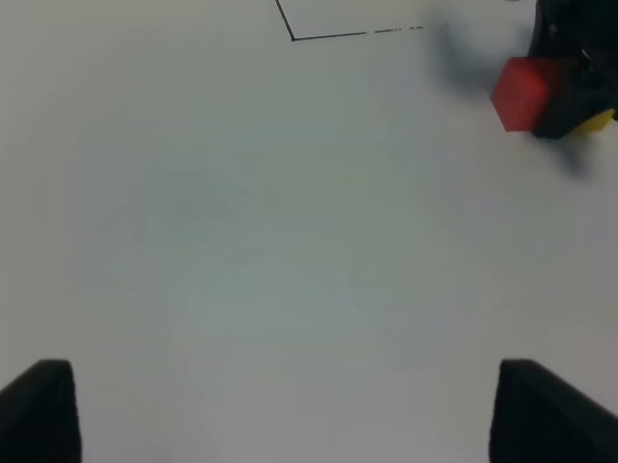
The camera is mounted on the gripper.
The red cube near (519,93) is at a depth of 0.462 metres.
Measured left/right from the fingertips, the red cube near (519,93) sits 0.169 metres right.
